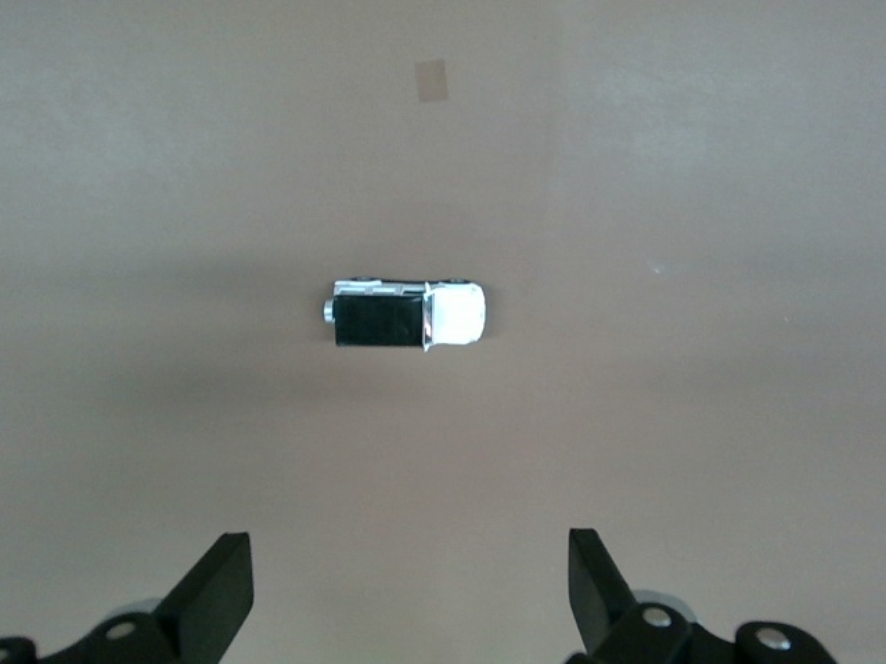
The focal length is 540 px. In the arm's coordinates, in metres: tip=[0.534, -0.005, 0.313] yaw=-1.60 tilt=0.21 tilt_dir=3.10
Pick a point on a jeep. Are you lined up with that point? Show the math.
Jeep: at (410, 317)
Where the gripper would land: (434, 312)
Error right in the image: about -0.019 m
Error up in the image: about -0.001 m
Image right, in the arm's axes = (cos(yaw), sin(yaw)) = (cos(-1.60), sin(-1.60)) = (-0.029, -1.000)
Image up, in the arm's axes = (-sin(yaw), cos(yaw)) = (1.000, -0.029)
Move = error right * image right + error up * image up = -0.019 * (-0.029, -1.000) + (-0.001) * (1.000, -0.029) = (0.000, 0.019) m
Goal = tip + move = (0.534, -0.005) + (0.000, 0.019) = (0.534, 0.014) m
Length of the move = sqrt(0.000^2 + 0.019^2) = 0.019 m
Lined up (within 0.02 m)? 0.019 < 0.02, so yes
